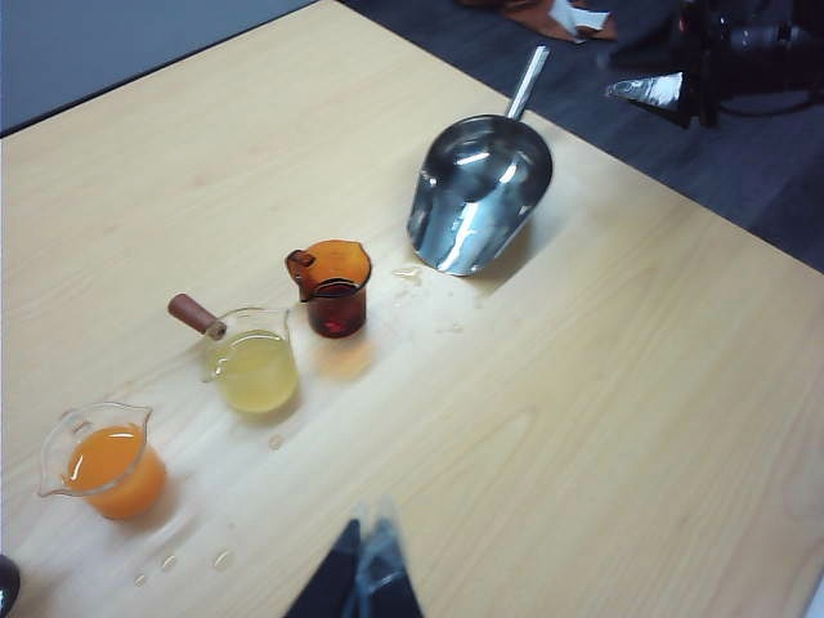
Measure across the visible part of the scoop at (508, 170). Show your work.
Real size: about 11.4 cm
Endpoints: (447, 129), (543, 193)
Size in the image = sqrt((543 - 447)^2 + (193 - 129)^2) = 115 px
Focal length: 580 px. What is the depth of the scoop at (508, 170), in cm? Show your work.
Depth = focal length * real size / size in the image = 580 * 11.4 / 115 = 57.5 cm
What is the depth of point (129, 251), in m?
0.52
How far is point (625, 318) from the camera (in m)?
0.51
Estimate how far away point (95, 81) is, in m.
1.75
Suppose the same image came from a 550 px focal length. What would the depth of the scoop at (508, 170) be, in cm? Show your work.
Depth = focal length * real size / size in the image = 550 * 11.4 / 115 = 54.5 cm
